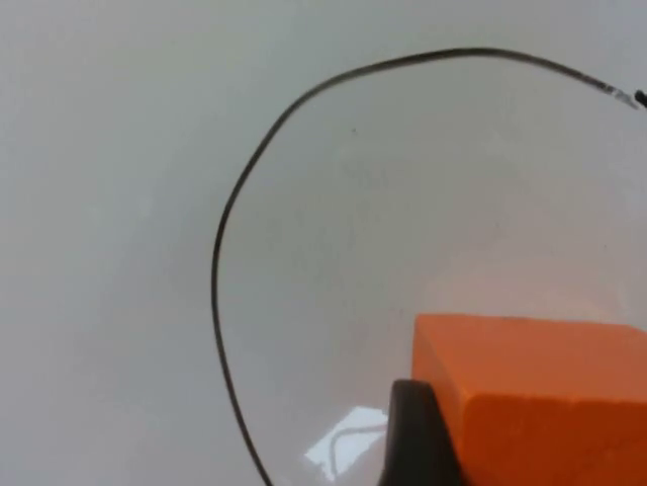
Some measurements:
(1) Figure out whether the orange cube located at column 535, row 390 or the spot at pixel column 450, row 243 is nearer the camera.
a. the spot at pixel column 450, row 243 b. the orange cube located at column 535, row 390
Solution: b.
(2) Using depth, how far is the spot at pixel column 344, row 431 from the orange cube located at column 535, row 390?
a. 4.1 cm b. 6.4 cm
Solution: b.
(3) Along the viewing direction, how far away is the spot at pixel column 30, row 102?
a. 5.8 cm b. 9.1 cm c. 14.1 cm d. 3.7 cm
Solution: c.
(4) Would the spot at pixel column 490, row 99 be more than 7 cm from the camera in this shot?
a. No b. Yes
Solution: b.
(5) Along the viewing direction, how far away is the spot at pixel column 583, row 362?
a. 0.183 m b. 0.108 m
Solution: b.
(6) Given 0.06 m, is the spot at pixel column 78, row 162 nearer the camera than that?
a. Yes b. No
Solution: b.
